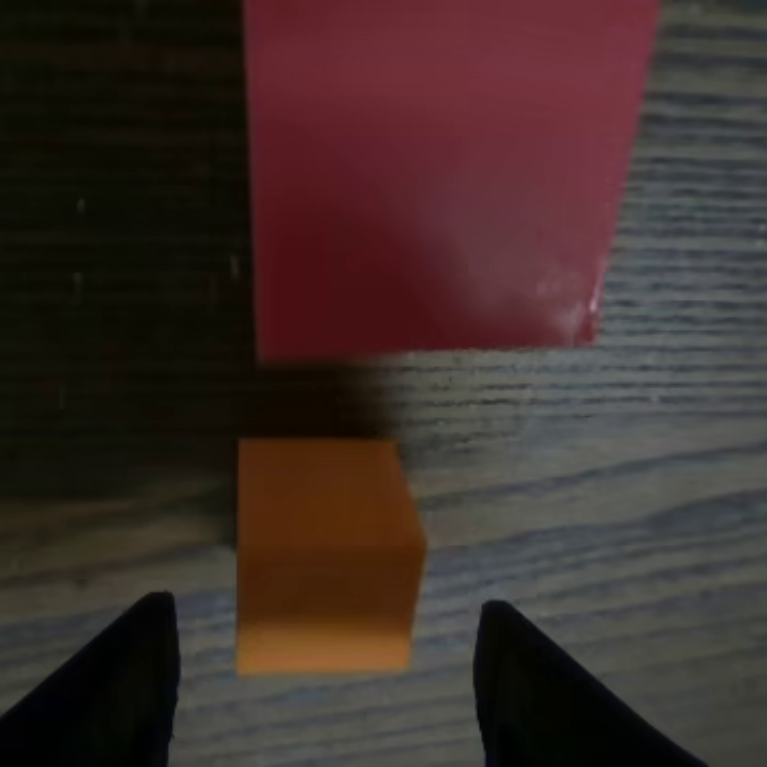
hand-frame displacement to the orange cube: right: 0.0 centimeters, up: 1.5 centimeters, back: 0.0 centimeters
